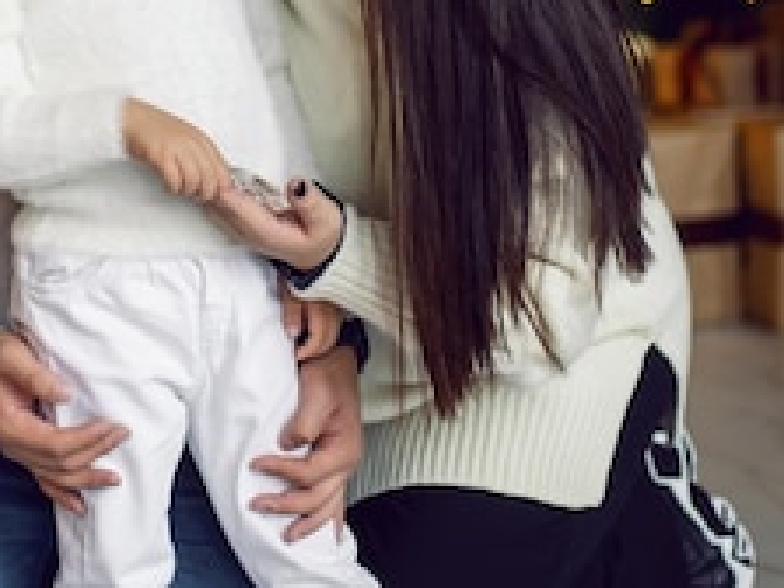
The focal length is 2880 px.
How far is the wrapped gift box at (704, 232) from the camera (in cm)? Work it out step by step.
Opposite edges: (694, 113), (702, 327)
Real size ≈ 32.8 cm
Size in the image = sqrt((702 - 694)^2 + (327 - 113)^2) = 214 px
Depth = focal length * real size / size in the image = 2880 * 32.8 / 214 = 441.4 cm
